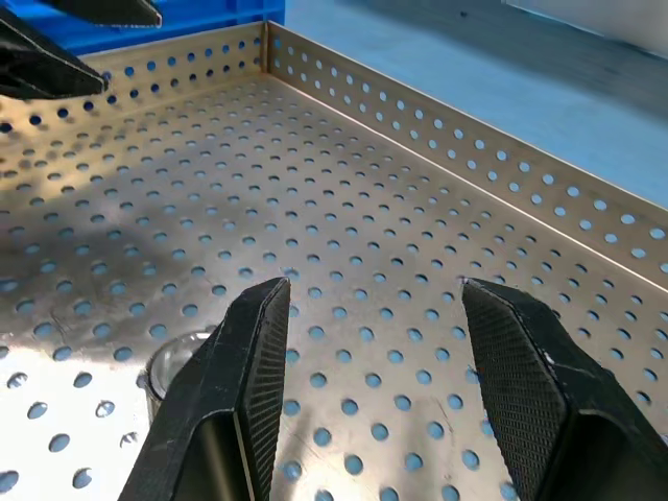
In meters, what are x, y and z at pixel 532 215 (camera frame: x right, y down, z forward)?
(0.123, -0.023, 0.244)

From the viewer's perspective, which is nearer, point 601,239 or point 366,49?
point 601,239

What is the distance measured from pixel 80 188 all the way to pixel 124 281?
0.233ft

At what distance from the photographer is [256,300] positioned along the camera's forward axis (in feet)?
0.275

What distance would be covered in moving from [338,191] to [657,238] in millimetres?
174

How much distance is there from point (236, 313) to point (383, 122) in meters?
0.238

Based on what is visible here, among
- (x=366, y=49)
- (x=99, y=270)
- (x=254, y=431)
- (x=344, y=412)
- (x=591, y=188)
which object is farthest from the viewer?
(x=366, y=49)

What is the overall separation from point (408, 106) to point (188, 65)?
0.153 meters

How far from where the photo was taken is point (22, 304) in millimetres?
161

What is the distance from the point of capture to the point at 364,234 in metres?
0.214

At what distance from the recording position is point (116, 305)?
0.166 metres

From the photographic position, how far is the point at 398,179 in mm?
254

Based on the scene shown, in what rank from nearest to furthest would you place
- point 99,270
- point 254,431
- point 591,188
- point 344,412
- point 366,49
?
point 254,431, point 344,412, point 99,270, point 591,188, point 366,49

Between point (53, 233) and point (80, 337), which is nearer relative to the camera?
point (80, 337)

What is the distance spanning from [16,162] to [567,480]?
0.270m

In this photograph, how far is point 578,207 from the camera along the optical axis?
0.766 ft

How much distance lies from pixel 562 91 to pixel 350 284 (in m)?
0.339

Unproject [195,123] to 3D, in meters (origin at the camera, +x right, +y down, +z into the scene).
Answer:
(-0.087, -0.085, 0.265)

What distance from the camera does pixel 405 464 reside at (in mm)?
140

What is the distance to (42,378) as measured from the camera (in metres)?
0.142

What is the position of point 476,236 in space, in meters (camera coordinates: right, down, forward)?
(0.082, -0.010, 0.226)

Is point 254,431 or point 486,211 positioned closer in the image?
point 254,431

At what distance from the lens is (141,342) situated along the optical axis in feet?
0.514
